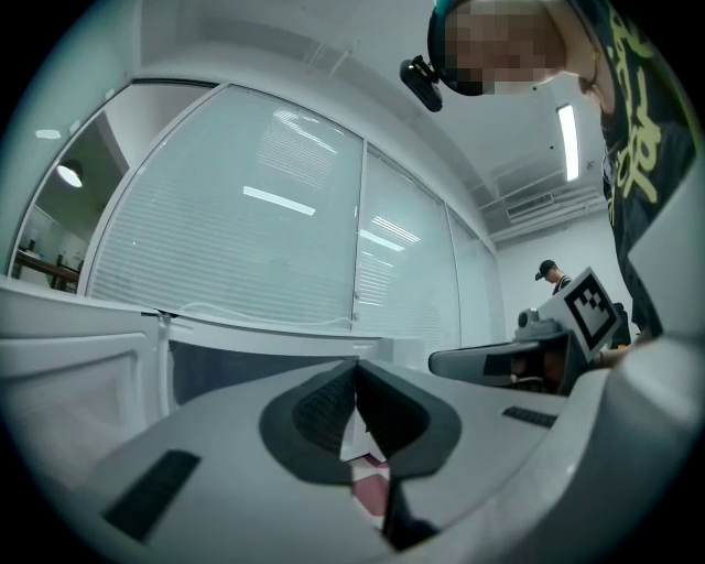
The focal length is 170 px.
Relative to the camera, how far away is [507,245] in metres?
2.551

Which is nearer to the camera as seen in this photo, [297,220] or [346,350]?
[346,350]

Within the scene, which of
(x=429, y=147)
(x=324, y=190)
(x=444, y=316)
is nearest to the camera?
(x=324, y=190)

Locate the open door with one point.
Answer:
(77, 375)

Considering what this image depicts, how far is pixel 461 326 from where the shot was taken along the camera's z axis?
124.1cm

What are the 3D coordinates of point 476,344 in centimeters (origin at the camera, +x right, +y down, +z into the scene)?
(120.9, 61.4, 139.7)

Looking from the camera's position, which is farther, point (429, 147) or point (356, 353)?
point (429, 147)

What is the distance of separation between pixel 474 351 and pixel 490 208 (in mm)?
3876

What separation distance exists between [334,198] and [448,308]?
1.104m

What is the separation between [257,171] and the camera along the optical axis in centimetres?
56.4

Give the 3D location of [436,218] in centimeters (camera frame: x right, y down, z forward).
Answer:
(73.6, -59.1, 136.9)

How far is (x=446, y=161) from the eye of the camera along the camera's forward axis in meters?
2.045

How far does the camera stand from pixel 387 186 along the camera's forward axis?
1.047 m

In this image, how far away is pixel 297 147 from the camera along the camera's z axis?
69.4cm

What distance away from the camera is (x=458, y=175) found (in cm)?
223.6

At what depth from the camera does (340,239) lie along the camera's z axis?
74.0 centimetres

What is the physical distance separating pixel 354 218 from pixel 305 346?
2.368 ft

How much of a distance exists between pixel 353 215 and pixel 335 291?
0.407 metres
